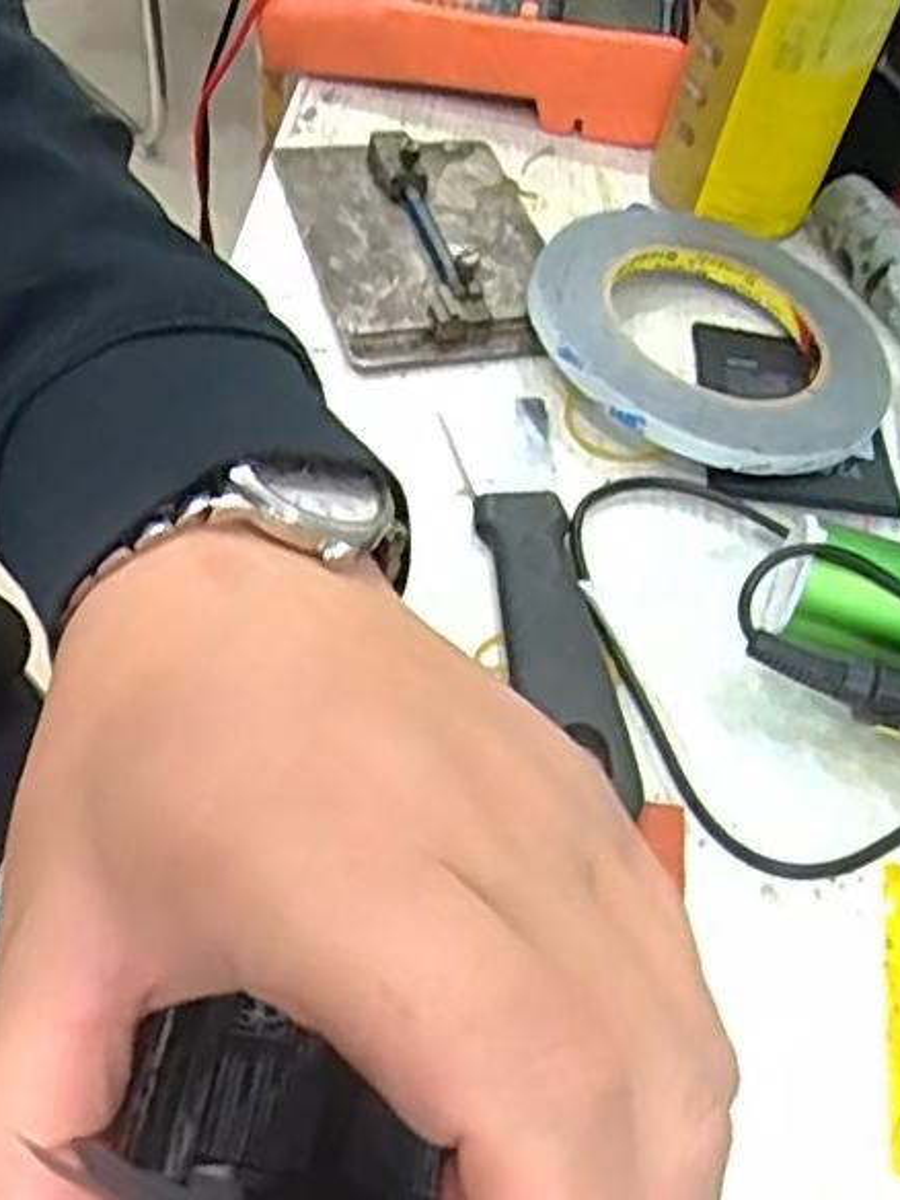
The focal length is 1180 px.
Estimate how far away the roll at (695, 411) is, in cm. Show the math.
Edges: (532, 274), (886, 412)
True span ~ 13.0 cm
Span in pixels = sqrt((886 - 532)**2 + (412 - 274)**2) = 380 px
Depth = focal length * true span / span in pixels = 1180 * 13.0 / 380 = 40.4 cm
